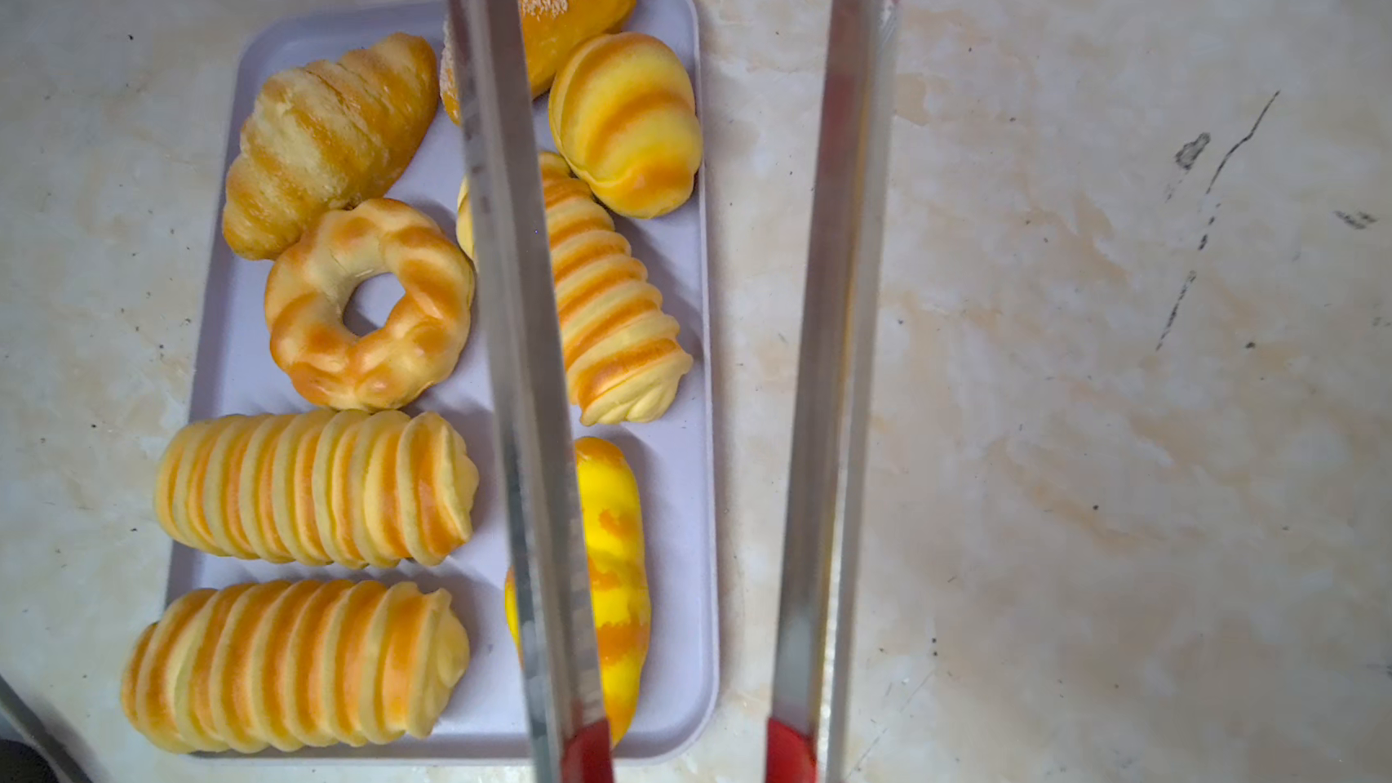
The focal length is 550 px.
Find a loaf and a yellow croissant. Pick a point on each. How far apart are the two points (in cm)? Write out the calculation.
Loaf: at (285, 665), depth ≈ 22.1 cm
Yellow croissant: at (622, 100), depth ≈ 24.3 cm
Difference across the image ≈ 26.4 cm
Depth difference = 24.3 - 22.1 = 2.2 cm
Total distance = √(difference across the image² + depth difference²) = √(26.4² + 2.2²) = 26.5 cm
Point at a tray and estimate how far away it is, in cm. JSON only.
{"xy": [481, 733], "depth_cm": 25.1}
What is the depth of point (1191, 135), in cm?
27.3
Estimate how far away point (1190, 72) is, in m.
0.279
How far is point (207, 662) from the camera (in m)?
0.228
